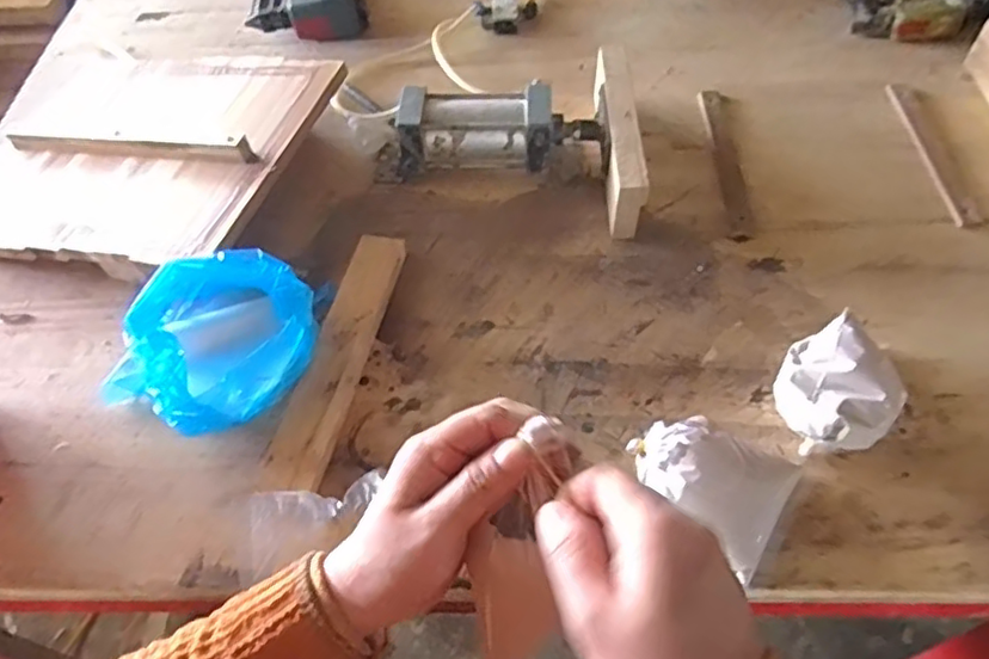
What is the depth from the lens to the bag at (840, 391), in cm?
62.6
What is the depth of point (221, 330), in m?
0.624
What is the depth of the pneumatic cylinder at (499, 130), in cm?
83.6
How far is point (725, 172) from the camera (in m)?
0.848
